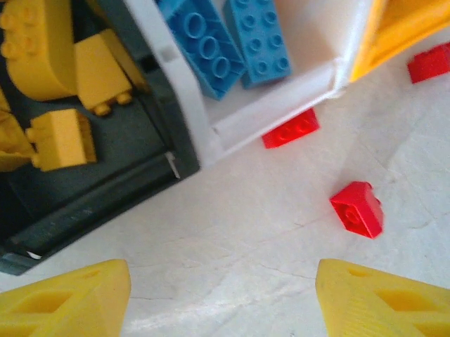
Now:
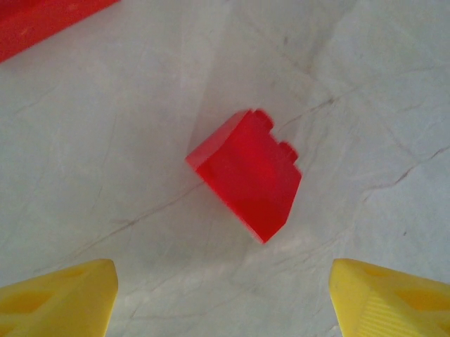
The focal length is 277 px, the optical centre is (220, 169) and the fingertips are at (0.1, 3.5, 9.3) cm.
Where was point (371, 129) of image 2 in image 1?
[411, 197]
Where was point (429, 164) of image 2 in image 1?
[439, 220]
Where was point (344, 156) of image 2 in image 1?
[397, 209]
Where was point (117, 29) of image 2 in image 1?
[312, 140]
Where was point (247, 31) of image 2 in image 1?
[361, 146]
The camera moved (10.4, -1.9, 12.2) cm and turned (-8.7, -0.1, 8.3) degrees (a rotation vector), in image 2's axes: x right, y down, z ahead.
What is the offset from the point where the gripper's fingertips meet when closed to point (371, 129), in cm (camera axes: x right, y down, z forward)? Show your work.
Same point in image 1: (411, 197)
Lens distortion: too large to triangulate
Depth: about 12.4 cm
Right of the camera = (x - centre x) * depth / focal length = (371 - 220) * 12.4 / 277 = 6.8 cm
Down from the camera = (y - centre y) * depth / focal length = (129 - 169) * 12.4 / 277 = -1.8 cm
Offset = (right, down, depth) - fingertips = (6.8, -1.8, 12.4) - (0.1, 3.5, 9.3) = (6.7, -5.3, 3.1) cm
Between the fingers? no
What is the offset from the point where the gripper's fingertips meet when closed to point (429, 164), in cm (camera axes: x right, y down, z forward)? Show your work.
Same point in image 1: (439, 220)
Lens distortion: small
With the camera's turn undone = (439, 220) rotated by (8.7, 0.1, -8.3) degrees = (440, 146)
Parallax in y = 146 - 164 = -18 px
Pixels from centre = 146 - 169 = -23 px
Depth = (focal length * move down - pixels from centre * move ahead) / parallax = (277 * (-1.9) - (-23) * 12.2) / (-18) = (-526.3 - (-280.6)) / (-18) = -245.7 / (-18) = 13.6 cm
Right of the camera = (x - centre x) * depth / focal length = (429 - 220) * 13.6 / 277 = 10.3 cm
Down from the camera = (y - centre y) * depth / focal length = (164 - 169) * 13.6 / 277 = -0.2 cm
Offset = (right, down, depth) - fingertips = (10.3, -0.2, 13.6) - (0.1, 3.5, 9.3) = (10.2, -3.7, 4.3) cm
Between the fingers? no
